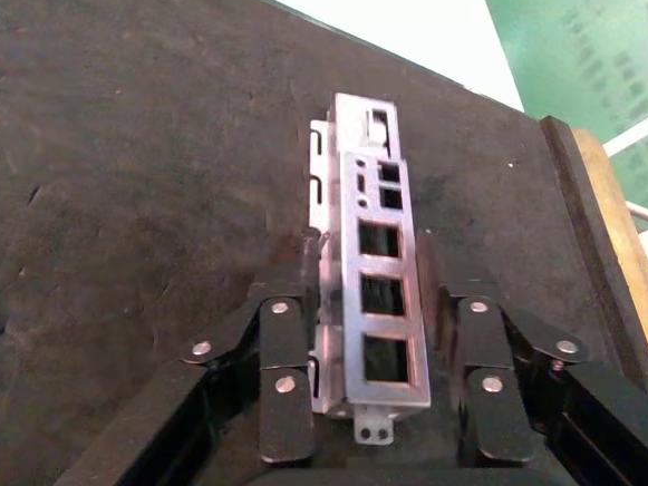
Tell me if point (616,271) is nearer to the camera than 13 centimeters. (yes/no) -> No.
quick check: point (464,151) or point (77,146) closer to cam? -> Point (77,146), I think.
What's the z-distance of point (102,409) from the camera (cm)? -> Approximately 12.7 centimeters.
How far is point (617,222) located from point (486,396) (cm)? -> approx 26.3 centimeters
